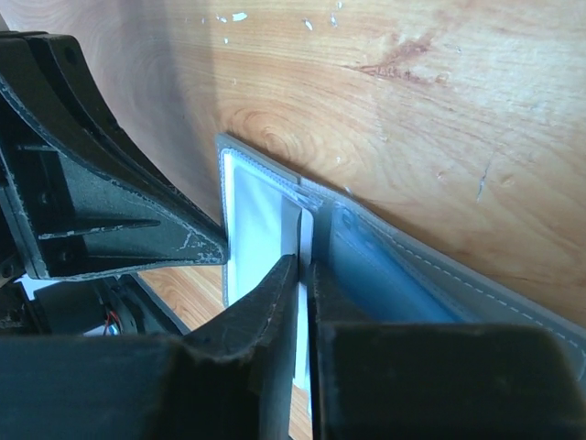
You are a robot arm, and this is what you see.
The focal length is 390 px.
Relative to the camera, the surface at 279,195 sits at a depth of 153 mm.
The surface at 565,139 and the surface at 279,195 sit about 98 mm from each other.
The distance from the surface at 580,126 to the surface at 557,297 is 40 mm.
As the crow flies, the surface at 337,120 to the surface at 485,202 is 54 mm.
